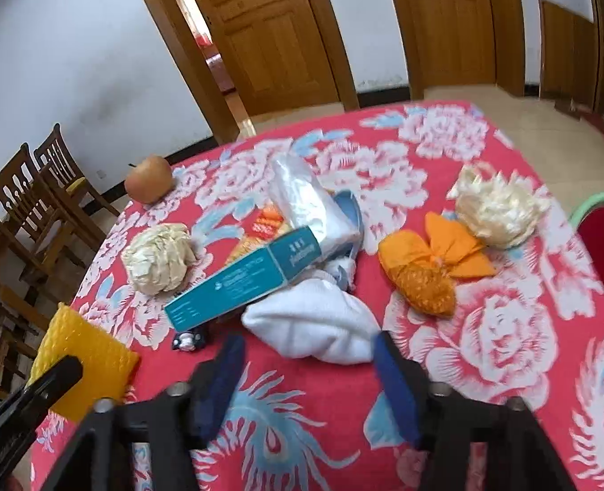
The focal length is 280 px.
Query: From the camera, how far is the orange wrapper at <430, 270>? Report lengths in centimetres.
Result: 13.4
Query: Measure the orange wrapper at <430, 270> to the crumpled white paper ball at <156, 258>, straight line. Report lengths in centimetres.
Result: 19.4
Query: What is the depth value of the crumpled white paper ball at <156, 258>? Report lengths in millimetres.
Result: 196
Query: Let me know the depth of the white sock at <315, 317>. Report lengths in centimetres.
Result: 11.1
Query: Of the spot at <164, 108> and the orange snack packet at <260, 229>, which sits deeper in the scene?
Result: spot at <164, 108>
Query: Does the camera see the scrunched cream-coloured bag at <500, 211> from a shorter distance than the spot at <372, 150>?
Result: yes
